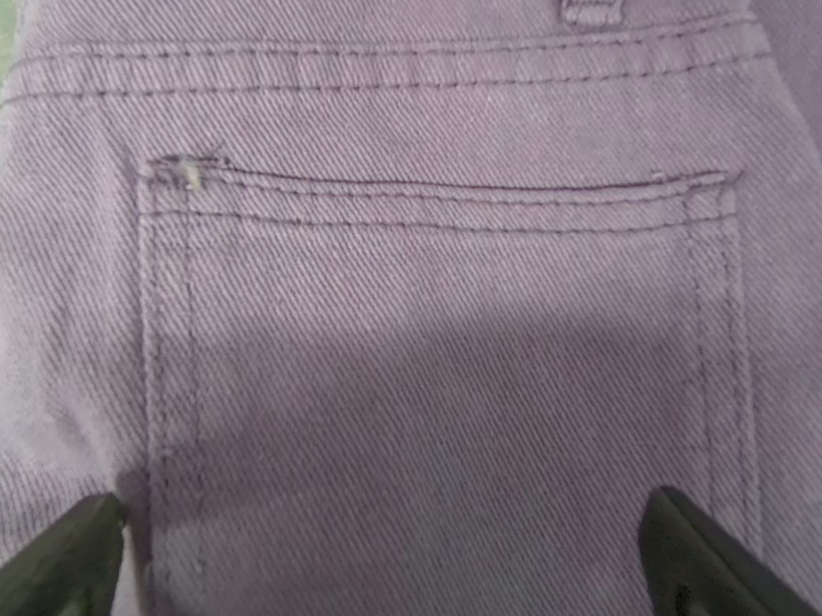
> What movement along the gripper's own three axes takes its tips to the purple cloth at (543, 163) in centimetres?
3.5 centimeters right, then 4.8 centimeters up, then 5.0 centimeters forward
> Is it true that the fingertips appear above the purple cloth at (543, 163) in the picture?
no
